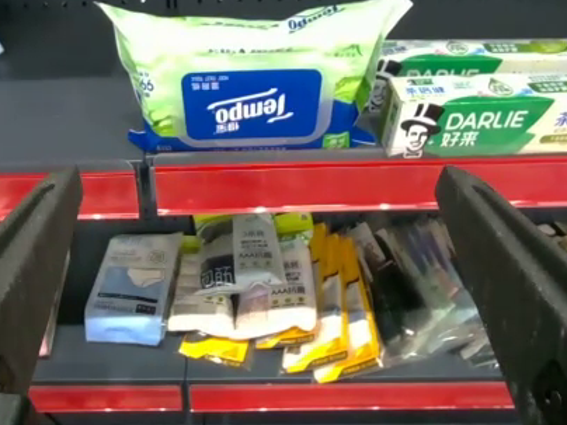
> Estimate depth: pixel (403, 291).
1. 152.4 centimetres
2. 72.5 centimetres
2.
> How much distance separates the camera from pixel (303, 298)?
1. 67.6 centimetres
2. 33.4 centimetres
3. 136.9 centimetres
1.
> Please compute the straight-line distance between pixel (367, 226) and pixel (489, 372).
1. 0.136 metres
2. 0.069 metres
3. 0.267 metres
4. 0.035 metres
3.
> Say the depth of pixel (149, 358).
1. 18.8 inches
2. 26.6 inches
2.
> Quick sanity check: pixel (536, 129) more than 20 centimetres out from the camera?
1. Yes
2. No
1.
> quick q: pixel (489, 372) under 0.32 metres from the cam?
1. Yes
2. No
2.
